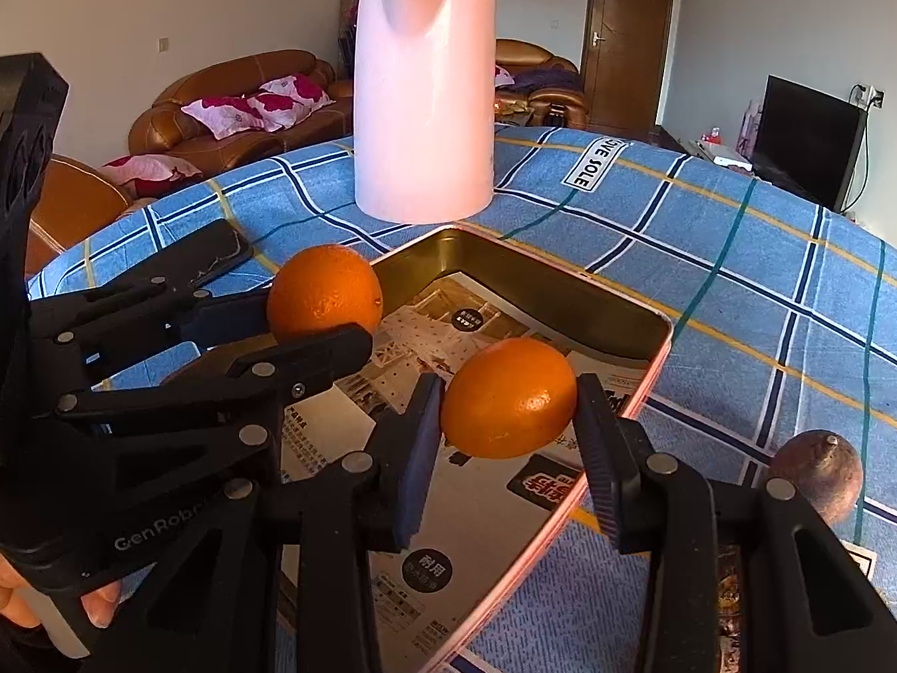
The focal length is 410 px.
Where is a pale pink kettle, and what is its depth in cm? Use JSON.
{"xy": [424, 28], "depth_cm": 26.5}
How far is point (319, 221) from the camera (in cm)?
34.6
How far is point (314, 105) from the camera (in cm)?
243.8
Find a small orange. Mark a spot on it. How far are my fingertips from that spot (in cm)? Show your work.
Where the fingertips would meet: at (508, 391), depth ≈ 12.9 cm
Small orange: at (509, 401), depth ≈ 10.1 cm
Forward = object depth - fingertip depth = 10.1 - 12.9 = -2.8 cm
Right of the fingertips ≈ 0.0 cm
Down from the fingertips ≈ -0.5 cm
Distance = sqrt(forward^2 + right^2 + down^2) = sqrt((-2.8)^2 + 0.0^2 + (-0.5)^2) = 2.8 cm
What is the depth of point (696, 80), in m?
3.023
